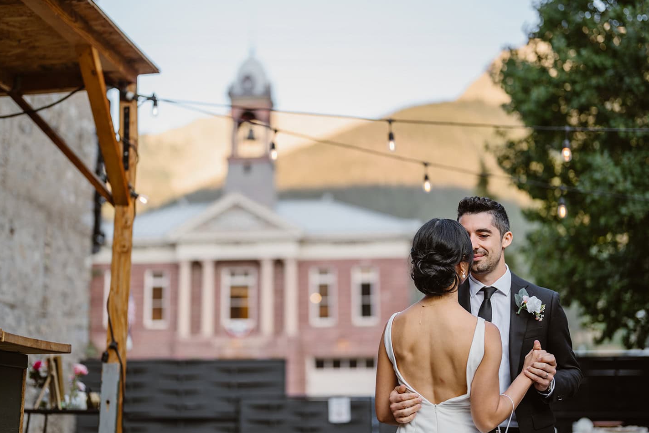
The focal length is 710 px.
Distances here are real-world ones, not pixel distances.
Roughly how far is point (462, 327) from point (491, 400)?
28cm

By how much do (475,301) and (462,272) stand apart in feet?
1.68

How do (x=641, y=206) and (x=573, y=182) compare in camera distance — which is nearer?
(x=641, y=206)

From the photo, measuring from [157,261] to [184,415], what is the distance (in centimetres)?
1666

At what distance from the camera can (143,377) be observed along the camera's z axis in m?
11.8

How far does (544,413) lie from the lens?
301 centimetres

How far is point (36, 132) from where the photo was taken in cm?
948

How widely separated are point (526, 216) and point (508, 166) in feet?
3.42

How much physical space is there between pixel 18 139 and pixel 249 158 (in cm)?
2060

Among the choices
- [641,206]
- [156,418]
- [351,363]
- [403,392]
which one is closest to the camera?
[403,392]

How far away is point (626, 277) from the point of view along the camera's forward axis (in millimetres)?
10998

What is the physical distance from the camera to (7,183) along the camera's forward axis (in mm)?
8613

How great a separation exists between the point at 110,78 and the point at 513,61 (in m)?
8.64

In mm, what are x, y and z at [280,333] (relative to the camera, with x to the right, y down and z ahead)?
(-1659, 4383, 26614)

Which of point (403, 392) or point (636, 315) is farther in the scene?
point (636, 315)

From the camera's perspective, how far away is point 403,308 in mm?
25474

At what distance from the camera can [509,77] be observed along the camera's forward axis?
12936 mm

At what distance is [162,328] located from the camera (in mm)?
27287

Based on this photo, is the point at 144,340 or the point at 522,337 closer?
the point at 522,337

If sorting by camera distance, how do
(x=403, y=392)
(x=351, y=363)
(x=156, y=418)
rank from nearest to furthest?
(x=403, y=392)
(x=156, y=418)
(x=351, y=363)

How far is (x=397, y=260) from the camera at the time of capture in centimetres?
2691

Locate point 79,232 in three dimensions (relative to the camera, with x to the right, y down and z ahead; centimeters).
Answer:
(-383, 25, 1110)

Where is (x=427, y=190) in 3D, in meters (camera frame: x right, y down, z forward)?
(1.27, -0.32, 8.80)
